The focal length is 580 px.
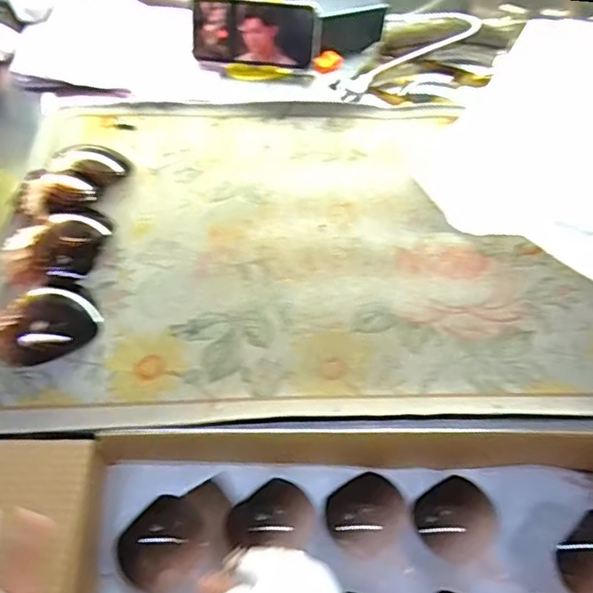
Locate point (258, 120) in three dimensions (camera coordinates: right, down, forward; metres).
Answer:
(-0.044, -0.200, 0.658)

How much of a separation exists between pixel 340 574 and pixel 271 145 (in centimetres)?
42.4

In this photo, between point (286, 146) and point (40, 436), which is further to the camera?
point (286, 146)

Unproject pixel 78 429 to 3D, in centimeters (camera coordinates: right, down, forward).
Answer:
(-15.9, 9.7, 42.5)

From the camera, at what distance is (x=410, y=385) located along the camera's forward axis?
46.1 cm

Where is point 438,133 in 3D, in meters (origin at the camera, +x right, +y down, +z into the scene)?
(0.158, -0.182, 0.648)

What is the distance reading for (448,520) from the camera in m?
0.47

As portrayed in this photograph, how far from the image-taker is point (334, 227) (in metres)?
0.55

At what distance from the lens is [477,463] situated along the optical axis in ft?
1.57

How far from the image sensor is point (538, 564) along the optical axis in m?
0.43

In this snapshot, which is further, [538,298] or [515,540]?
[538,298]

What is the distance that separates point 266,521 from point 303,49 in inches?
21.15

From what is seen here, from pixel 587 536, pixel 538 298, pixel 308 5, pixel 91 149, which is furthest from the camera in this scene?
pixel 308 5

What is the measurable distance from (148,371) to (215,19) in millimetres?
459

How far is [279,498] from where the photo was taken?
48.7 cm

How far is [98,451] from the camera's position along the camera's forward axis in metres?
0.42

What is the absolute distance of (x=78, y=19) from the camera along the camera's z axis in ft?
2.46

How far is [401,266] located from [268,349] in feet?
0.49

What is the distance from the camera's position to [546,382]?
0.46 meters

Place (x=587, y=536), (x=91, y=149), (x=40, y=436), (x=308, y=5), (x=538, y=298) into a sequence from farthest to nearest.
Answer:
(x=308, y=5)
(x=91, y=149)
(x=538, y=298)
(x=587, y=536)
(x=40, y=436)

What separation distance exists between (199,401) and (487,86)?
0.51 metres

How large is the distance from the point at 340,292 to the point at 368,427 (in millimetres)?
123

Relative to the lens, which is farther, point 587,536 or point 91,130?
point 91,130
